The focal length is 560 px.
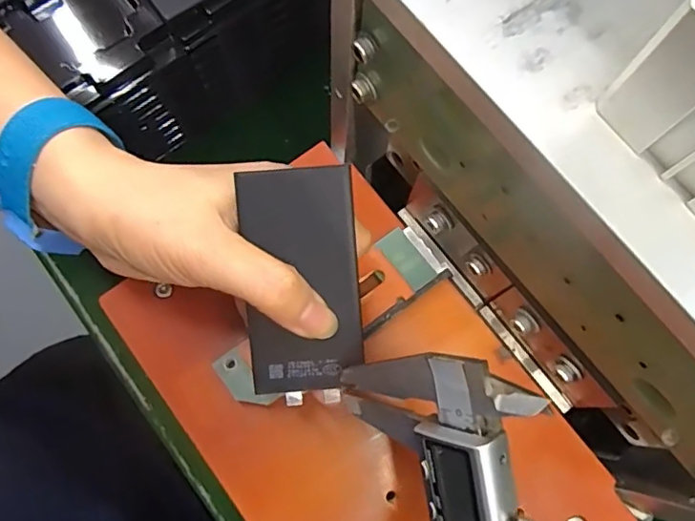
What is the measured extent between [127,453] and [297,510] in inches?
9.98

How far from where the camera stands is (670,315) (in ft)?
0.467

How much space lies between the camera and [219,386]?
0.251 m

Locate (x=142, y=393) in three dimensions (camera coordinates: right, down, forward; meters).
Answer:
(-0.133, 0.086, 0.365)

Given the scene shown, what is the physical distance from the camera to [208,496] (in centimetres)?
35.1

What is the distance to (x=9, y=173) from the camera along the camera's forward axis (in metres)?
0.230

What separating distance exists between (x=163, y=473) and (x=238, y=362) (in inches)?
9.78

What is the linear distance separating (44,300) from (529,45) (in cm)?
55.1

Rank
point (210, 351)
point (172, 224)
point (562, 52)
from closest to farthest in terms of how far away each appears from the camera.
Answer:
point (562, 52), point (172, 224), point (210, 351)

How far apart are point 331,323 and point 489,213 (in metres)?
0.071

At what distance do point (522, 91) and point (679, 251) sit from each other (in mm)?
56

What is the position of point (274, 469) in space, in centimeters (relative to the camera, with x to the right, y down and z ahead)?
(-3.3, 9.4, 25.3)

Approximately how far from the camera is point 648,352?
0.557ft

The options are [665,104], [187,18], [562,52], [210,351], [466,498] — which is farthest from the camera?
[187,18]

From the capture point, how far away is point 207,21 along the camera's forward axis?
1.079ft

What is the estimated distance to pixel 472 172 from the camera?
0.192 meters

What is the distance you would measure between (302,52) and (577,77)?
0.881 ft

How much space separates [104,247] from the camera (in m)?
0.217

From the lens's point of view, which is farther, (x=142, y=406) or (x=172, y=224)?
(x=142, y=406)

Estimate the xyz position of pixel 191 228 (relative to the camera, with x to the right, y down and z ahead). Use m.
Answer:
(-0.056, -0.012, 0.202)

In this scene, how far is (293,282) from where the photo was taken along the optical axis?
0.199 m

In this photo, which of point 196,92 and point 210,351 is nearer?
point 210,351
